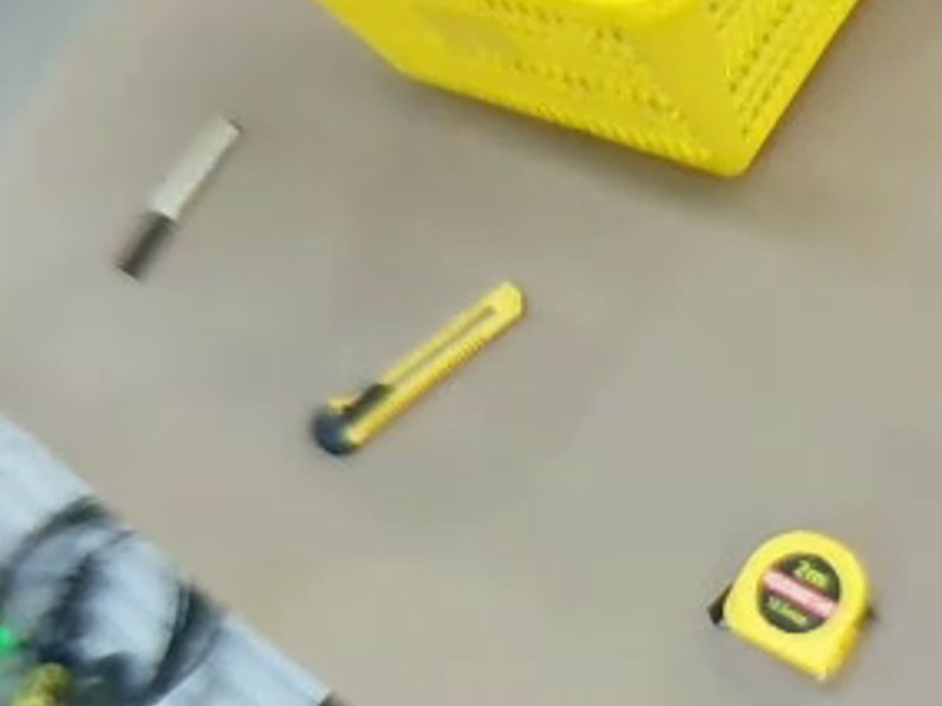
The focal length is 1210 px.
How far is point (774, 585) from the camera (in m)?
0.543
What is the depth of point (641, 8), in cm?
48.5
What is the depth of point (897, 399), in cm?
58.3
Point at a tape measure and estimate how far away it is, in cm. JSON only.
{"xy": [801, 594], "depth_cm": 53.8}
